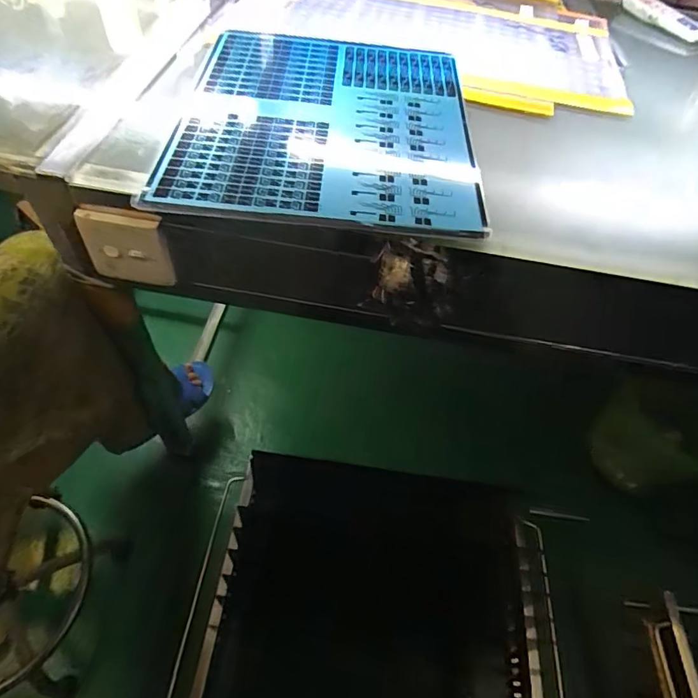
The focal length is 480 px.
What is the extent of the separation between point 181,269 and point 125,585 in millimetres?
725

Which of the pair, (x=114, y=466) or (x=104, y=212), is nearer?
(x=104, y=212)

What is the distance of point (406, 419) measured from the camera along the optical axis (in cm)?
102.5

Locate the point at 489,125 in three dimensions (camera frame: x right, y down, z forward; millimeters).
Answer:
(175, -278, 583)

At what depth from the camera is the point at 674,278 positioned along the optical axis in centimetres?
44.3

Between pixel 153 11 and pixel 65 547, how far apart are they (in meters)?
0.961

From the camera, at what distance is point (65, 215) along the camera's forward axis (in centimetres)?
47.7

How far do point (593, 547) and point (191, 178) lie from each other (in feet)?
2.900

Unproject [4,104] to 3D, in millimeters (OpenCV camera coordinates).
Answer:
(-653, -466, 894)

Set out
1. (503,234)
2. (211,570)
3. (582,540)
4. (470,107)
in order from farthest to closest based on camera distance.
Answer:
(582,540) > (211,570) > (470,107) > (503,234)

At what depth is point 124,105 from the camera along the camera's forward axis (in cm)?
88.7

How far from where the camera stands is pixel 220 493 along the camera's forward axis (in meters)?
1.057

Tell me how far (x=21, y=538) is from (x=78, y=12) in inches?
37.47

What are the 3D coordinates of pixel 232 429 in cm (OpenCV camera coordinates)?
(-26.1, 17.9, 110.5)

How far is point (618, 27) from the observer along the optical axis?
804 mm

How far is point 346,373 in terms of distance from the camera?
1062mm

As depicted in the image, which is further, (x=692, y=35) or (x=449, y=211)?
(x=692, y=35)

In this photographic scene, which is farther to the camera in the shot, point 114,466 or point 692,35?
point 114,466

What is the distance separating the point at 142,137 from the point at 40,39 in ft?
0.713

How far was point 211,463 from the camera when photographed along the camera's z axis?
108.1cm

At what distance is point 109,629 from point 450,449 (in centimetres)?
71.6

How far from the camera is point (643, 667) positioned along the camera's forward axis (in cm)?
83.2

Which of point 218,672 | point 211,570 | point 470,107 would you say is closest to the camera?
point 470,107
